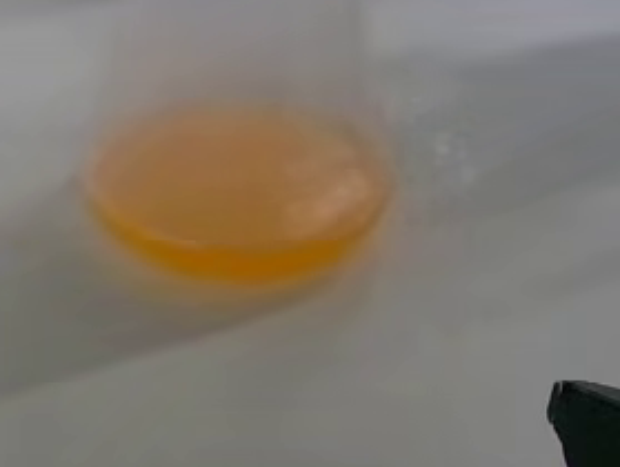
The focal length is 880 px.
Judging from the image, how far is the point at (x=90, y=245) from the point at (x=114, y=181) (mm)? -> Roughly 25 mm.
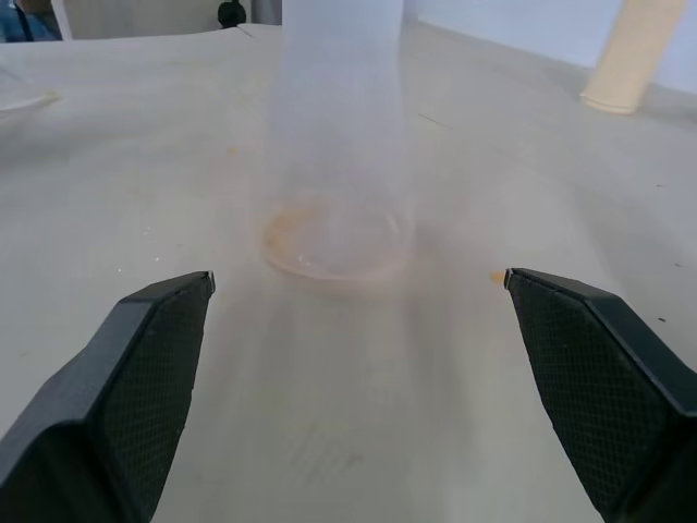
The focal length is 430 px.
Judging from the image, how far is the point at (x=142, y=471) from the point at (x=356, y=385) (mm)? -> Roughly 107 mm.
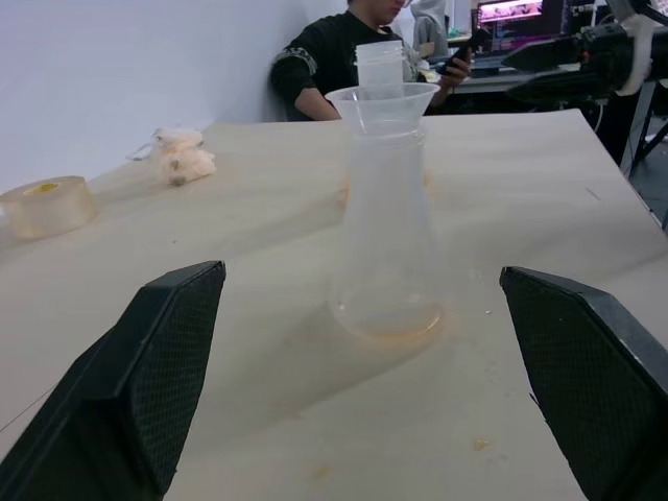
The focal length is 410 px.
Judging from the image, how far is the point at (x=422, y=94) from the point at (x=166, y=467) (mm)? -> Roughly 182 mm.
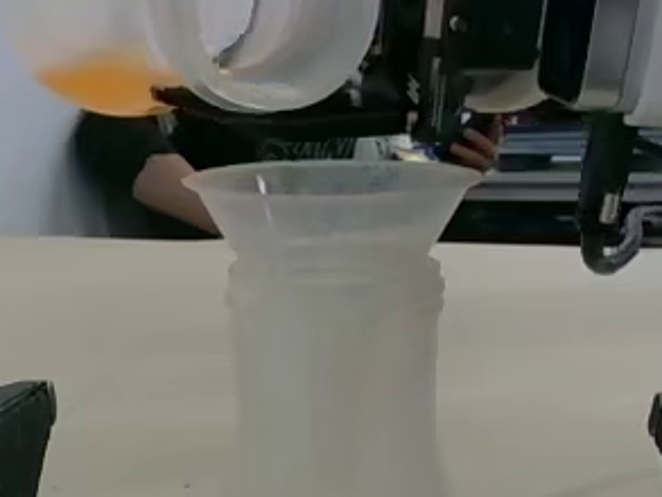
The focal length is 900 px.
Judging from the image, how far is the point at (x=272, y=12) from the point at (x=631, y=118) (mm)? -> Roughly 106 mm.
